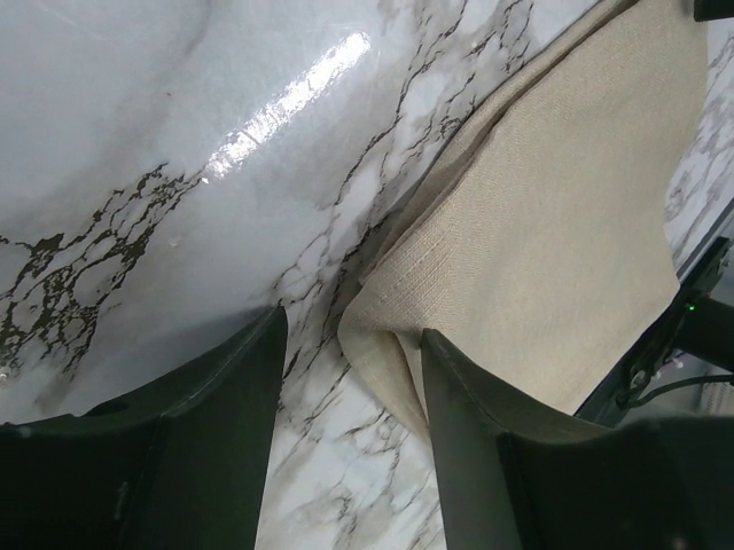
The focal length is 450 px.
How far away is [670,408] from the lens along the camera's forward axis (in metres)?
0.687

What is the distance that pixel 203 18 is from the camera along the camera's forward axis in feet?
0.346

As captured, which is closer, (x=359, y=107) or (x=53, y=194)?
(x=53, y=194)

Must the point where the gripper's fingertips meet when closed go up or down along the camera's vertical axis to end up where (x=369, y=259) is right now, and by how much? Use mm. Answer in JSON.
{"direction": "up", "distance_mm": 27}

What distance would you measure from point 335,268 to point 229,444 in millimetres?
82

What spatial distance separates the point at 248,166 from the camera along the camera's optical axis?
12.6 cm

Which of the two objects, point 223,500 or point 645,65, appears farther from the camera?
point 645,65

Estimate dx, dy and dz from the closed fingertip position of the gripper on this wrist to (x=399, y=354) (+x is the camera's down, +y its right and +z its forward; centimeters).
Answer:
(1.1, 1.8, 3.3)

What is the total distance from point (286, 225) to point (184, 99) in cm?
4.6

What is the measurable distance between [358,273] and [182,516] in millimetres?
111

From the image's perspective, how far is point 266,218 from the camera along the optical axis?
0.136m

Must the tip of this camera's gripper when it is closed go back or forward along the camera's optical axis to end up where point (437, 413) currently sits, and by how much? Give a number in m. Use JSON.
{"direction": "back", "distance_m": 0.050}

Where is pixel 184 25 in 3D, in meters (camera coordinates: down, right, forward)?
(-0.059, -0.043, 0.104)

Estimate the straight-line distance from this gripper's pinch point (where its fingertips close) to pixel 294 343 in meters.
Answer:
0.025

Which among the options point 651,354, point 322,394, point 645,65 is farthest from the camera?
point 651,354

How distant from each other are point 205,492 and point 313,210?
0.092 meters

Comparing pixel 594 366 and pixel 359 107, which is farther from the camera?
pixel 594 366

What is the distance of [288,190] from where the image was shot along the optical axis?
137mm

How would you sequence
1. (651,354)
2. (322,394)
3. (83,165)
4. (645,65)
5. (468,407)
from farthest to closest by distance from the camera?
(651,354) → (645,65) → (322,394) → (83,165) → (468,407)

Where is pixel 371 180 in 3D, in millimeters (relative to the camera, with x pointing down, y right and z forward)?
(-35, 0, 156)

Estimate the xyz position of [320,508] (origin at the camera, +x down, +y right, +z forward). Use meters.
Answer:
(0.109, -0.024, 0.213)

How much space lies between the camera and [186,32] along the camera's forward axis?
0.342 ft

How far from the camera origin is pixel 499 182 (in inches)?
7.21

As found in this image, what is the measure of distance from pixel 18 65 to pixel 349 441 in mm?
177

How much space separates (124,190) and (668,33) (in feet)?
0.827

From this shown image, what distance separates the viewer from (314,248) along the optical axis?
0.152 m

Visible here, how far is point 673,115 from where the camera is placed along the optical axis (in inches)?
10.10
